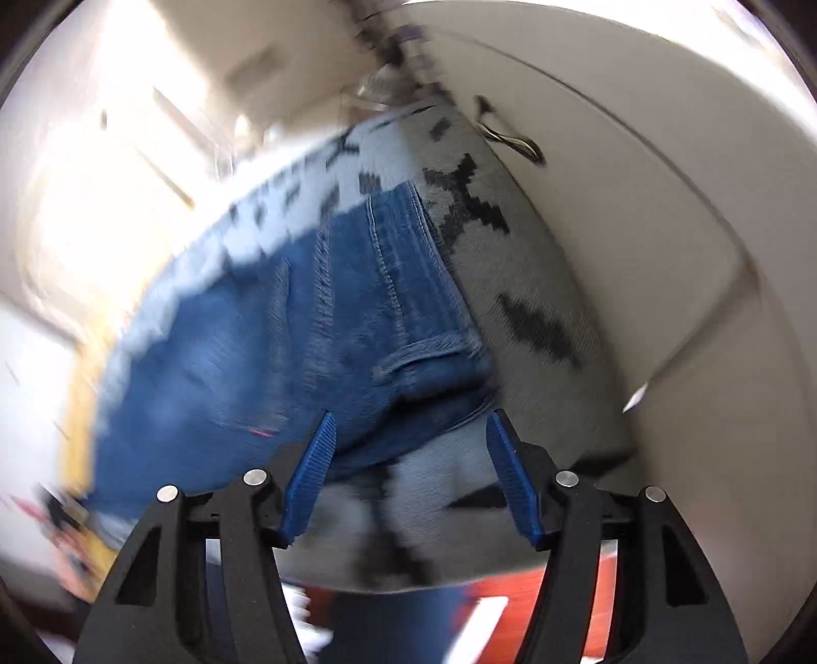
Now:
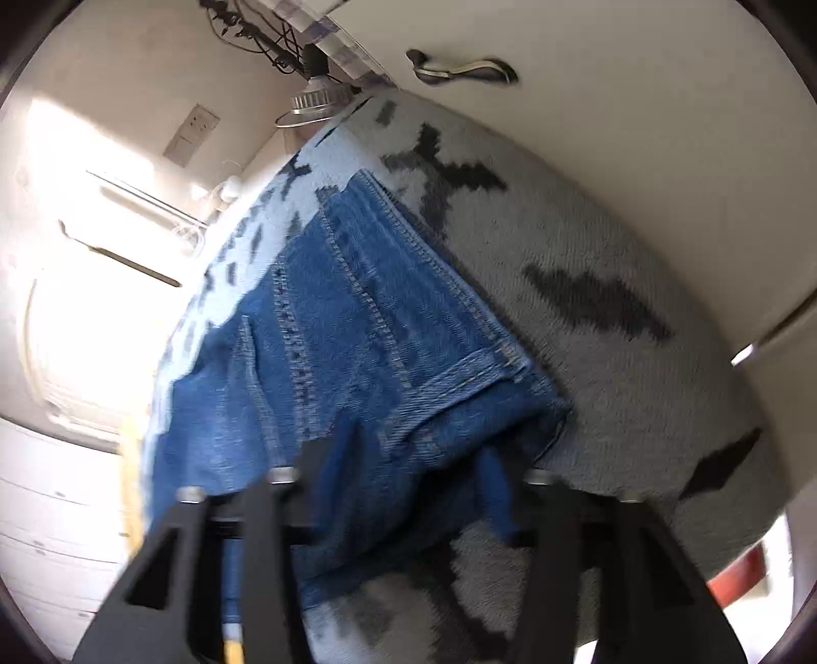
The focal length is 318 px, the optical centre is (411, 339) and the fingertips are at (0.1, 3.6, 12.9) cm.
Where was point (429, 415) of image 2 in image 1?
[412, 359]
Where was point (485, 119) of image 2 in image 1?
[515, 175]
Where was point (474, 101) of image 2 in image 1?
[511, 157]
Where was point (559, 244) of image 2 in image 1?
[529, 285]
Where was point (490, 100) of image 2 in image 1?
[522, 166]
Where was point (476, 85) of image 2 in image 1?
[515, 152]
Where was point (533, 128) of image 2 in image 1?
[544, 198]
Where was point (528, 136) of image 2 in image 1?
[539, 201]
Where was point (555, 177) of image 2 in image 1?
[546, 237]
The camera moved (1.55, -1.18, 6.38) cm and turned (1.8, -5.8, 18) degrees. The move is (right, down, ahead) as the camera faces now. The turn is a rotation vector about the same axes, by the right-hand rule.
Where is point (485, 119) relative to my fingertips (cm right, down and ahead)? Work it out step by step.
Same point in image 1: (515, 175)
Lens distortion: too large to triangulate
Depth ≈ 18.8 cm
Right of the camera ≈ 5.5 cm
Down from the camera ≈ -16.1 cm
Offset = (right, down, depth) - fingertips = (5.5, -16.1, 18.8) - (0.1, 3.6, 12.9) = (5.4, -19.7, 5.9) cm
Between the fingers? no
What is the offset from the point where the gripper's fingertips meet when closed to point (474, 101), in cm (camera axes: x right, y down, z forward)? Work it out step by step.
Same point in image 1: (511, 157)
Lens distortion: too large to triangulate
Depth ≈ 17.7 cm
Right of the camera ≈ 4.5 cm
Down from the camera ≈ -16.9 cm
Offset = (right, down, depth) - fingertips = (4.5, -16.9, 17.7) - (0.1, 3.6, 12.9) = (4.4, -20.5, 4.8) cm
Between the fingers? no
